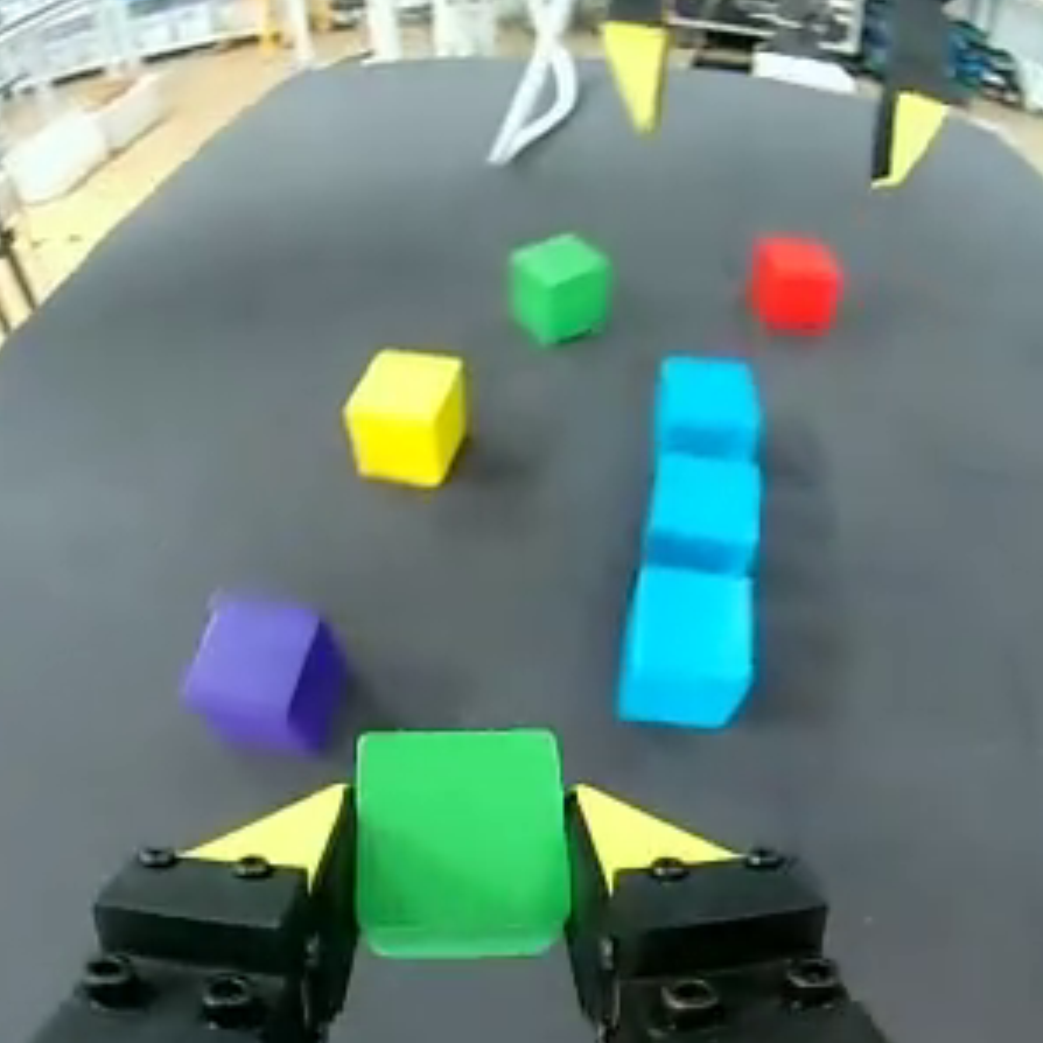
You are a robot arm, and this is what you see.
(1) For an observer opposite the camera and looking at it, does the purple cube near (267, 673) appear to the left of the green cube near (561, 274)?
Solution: no
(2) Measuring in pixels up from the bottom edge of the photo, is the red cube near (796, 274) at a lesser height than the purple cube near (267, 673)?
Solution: no
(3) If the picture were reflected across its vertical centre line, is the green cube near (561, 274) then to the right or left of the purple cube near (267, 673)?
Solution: left
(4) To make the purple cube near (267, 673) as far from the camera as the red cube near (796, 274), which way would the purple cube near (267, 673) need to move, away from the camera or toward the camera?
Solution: away from the camera
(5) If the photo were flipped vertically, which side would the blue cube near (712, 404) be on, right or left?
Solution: right
